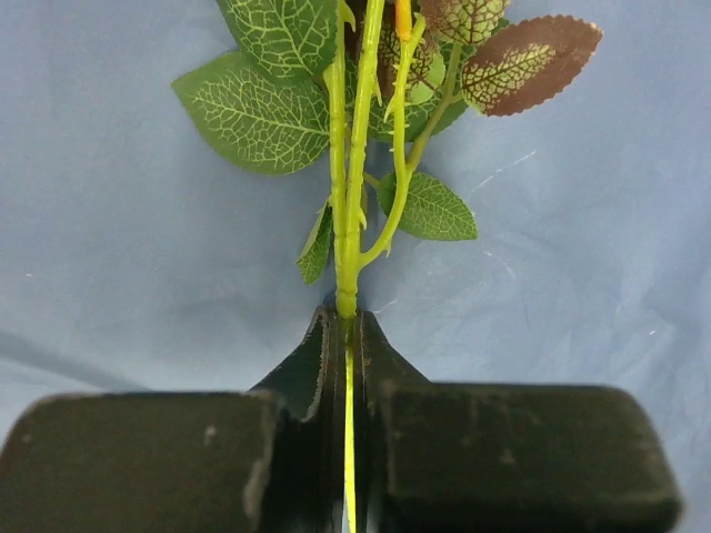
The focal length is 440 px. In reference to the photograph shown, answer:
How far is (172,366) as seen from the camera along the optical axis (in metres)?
0.151

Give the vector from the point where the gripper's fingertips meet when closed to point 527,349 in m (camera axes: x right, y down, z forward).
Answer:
(0.068, 0.012, 0.015)

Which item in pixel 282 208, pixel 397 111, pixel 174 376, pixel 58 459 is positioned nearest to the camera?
pixel 58 459

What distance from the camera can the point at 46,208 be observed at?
126mm

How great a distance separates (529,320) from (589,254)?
0.031 m

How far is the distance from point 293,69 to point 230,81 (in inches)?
0.82

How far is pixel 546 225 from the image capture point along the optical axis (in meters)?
0.144

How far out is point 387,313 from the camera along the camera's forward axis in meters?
0.152

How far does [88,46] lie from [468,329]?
14.3 centimetres

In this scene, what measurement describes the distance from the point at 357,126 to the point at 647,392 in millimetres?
165

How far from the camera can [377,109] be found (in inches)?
4.35

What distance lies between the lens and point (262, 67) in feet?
0.340

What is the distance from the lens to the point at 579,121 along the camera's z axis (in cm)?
13.0

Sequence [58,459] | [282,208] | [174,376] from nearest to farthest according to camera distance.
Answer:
[58,459] < [282,208] < [174,376]

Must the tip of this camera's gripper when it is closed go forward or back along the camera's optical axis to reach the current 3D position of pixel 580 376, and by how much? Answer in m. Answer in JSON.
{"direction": "forward", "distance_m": 0.023}

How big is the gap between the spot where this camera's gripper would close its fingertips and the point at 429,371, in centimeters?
4.0

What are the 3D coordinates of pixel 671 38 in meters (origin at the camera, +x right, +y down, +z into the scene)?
(0.089, -0.066, 0.123)

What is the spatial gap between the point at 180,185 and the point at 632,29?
13.6 cm

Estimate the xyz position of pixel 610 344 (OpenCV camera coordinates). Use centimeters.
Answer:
(9.8, 2.9, 16.7)

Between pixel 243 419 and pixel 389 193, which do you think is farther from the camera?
pixel 389 193

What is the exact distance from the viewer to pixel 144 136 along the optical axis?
0.120m

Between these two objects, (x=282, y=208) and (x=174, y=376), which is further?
(x=174, y=376)

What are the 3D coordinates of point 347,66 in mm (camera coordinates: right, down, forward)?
(-2, -51, 108)

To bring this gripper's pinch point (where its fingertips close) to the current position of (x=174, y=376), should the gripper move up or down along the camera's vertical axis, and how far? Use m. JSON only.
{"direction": "down", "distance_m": 0.020}

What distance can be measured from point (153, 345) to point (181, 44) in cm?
9.4

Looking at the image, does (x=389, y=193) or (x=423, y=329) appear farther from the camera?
(x=423, y=329)

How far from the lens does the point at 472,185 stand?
136 mm
